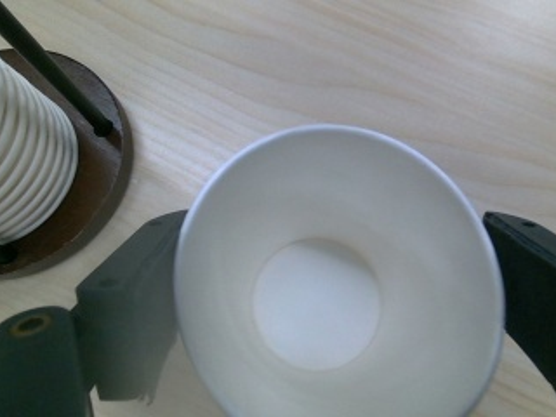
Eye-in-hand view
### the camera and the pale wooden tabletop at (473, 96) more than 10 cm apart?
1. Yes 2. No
1.

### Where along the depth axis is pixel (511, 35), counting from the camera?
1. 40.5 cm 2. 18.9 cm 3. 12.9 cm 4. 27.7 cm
2.

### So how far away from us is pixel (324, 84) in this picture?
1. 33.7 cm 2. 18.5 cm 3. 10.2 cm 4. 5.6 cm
2.

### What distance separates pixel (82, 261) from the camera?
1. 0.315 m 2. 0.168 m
2.

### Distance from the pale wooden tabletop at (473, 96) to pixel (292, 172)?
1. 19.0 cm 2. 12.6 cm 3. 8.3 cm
2.

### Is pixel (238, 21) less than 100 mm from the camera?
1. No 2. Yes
1.

